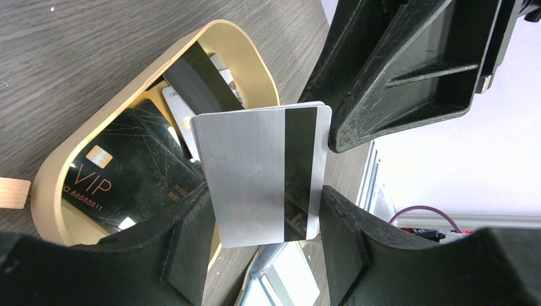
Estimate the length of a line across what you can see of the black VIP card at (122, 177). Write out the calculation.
True span ~ 6.7 cm
Edges: (79, 210), (173, 139)
Apparent span = sqrt((173 - 79)**2 + (210 - 139)**2) = 118 px
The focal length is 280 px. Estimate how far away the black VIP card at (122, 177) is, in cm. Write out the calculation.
Distance from the camera = focal length * true span / apparent span = 280 * 6.7 / 118 = 15.9 cm
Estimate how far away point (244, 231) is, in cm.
14.4
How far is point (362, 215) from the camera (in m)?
0.09
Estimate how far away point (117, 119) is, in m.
0.15
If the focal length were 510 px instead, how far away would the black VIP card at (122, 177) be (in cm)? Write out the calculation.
Distance from the camera = focal length * true span / apparent span = 510 * 6.7 / 118 = 29.0 cm
